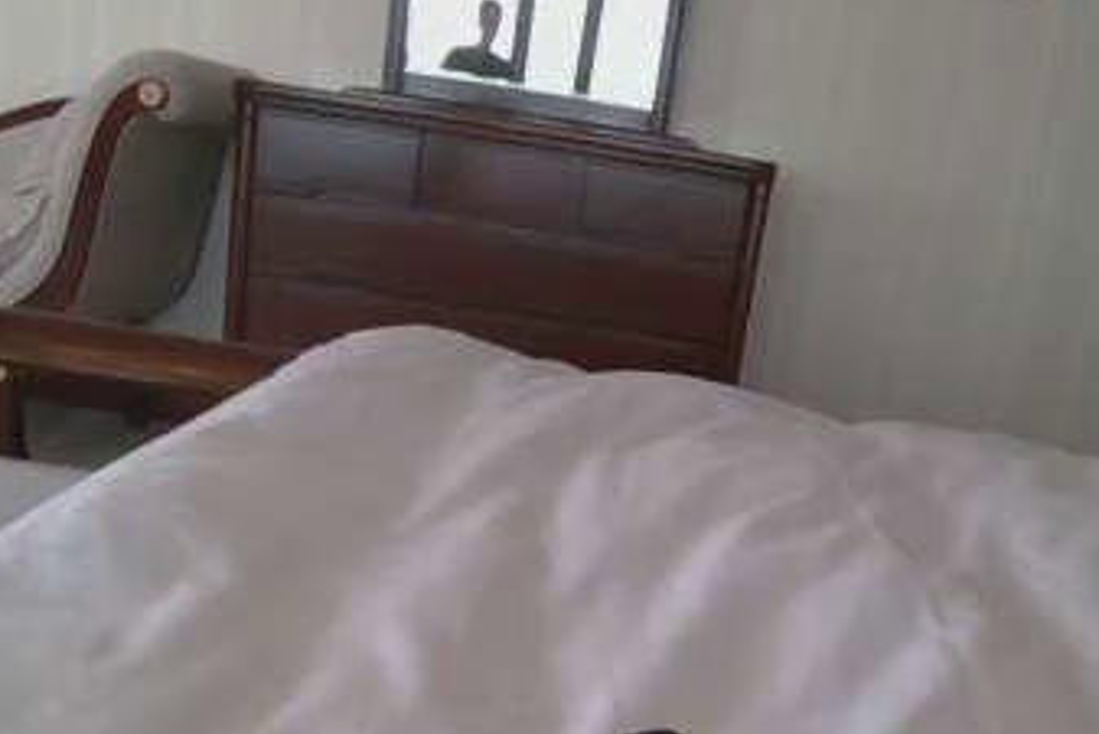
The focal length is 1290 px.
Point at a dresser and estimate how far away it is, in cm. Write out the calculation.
Position in the image: (588, 246)
Edges: (233, 213), (755, 270)
Size in pixels = sqrt((755 - 233)**2 + (270 - 213)**2) = 525 px
Real size ~ 114.4 cm
Depth = focal length * real size / size in pixels = 1290 * 114.4 / 525 = 281.1 cm
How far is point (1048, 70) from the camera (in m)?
3.17
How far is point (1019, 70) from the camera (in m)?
3.17
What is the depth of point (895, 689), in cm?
61.0
